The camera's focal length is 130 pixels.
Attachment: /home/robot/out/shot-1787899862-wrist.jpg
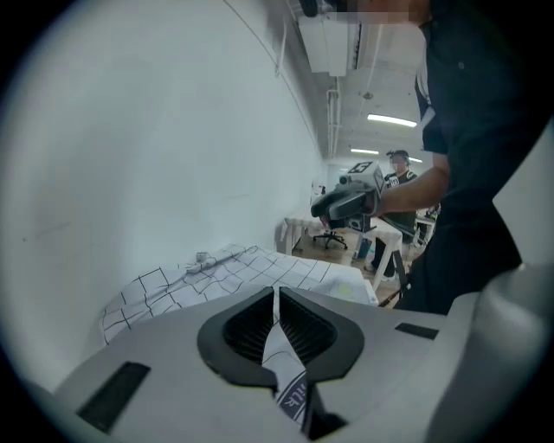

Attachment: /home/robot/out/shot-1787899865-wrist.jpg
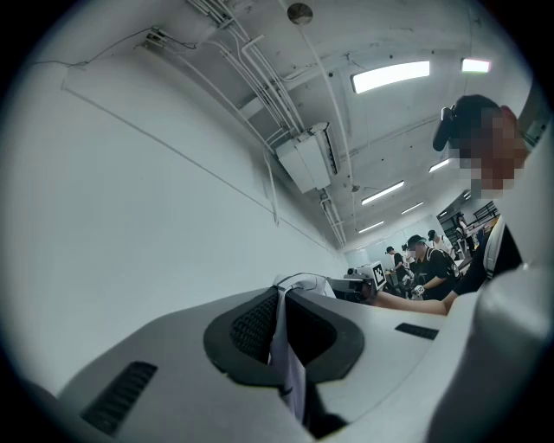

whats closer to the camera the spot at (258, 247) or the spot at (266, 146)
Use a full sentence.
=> Looking at the spot at (258, 247) and the spot at (266, 146), what sits nearer the lens is the spot at (258, 247).
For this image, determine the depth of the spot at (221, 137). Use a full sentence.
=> Looking through the camera, the spot at (221, 137) is about 93.7 cm away.
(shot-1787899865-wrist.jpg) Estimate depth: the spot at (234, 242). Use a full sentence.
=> Looking through the camera, the spot at (234, 242) is about 68.7 cm away.
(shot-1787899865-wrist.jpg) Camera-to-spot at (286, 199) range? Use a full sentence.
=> The spot at (286, 199) has a depth from the camera of 174.4 cm.
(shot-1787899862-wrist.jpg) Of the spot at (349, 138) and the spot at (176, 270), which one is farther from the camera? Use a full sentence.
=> Of the pair the spot at (176, 270) and the spot at (349, 138), the one farther out is the spot at (349, 138).
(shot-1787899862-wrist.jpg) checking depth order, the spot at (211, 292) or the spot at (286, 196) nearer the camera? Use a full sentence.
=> Between the spot at (211, 292) and the spot at (286, 196), the one more in the foreground is the spot at (211, 292).
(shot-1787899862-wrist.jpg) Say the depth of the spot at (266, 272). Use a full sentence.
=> The picture puts the spot at (266, 272) at a depth of 43.3 cm.
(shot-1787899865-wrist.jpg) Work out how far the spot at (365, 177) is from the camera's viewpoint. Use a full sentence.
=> The distance from the camera to the spot at (365, 177) is 274.4 cm.
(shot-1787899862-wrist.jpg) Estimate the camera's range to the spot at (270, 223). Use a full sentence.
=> The range from the camera to the spot at (270, 223) is 111.0 cm.
